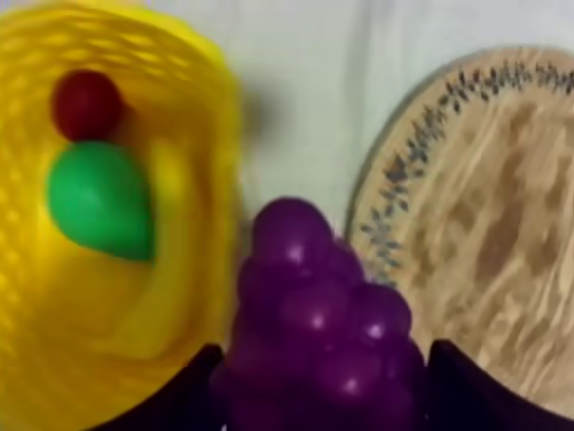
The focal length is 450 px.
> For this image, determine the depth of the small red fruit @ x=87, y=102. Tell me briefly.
The distance from the camera to the small red fruit @ x=87, y=102 is 0.276 m.
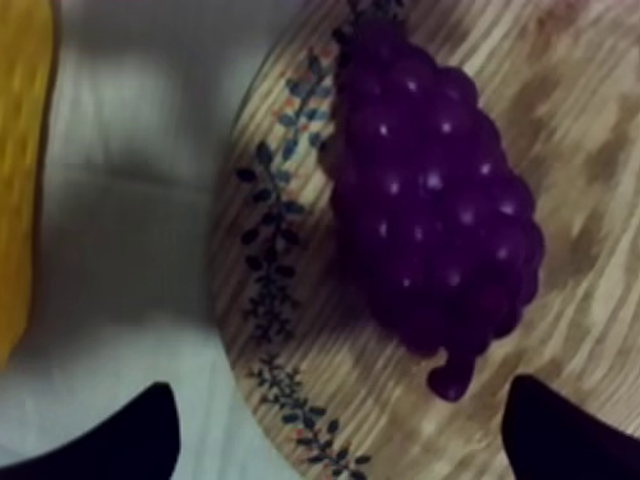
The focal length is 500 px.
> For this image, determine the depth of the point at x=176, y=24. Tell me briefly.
The distance from the camera to the point at x=176, y=24 is 0.190 m.
